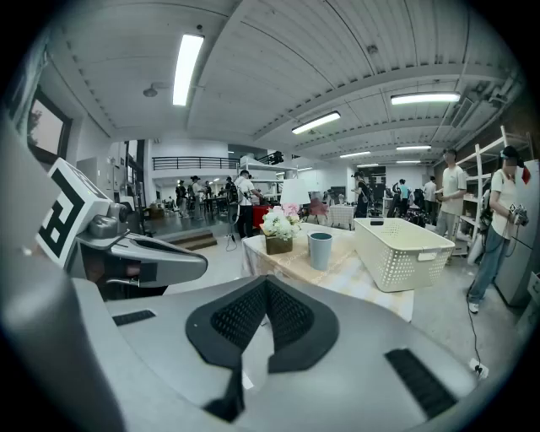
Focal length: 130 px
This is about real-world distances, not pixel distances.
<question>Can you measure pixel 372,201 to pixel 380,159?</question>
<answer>about 12 ft</answer>
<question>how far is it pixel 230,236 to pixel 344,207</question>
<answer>about 10 ft</answer>
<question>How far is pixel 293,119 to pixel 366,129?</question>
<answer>about 7 ft</answer>
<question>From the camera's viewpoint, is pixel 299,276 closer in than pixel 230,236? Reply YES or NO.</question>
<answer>YES</answer>
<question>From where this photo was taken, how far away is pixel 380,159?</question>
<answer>about 14 ft</answer>
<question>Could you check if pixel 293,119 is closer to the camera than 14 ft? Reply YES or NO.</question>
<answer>YES</answer>
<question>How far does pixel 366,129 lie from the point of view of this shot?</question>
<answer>about 9 ft</answer>
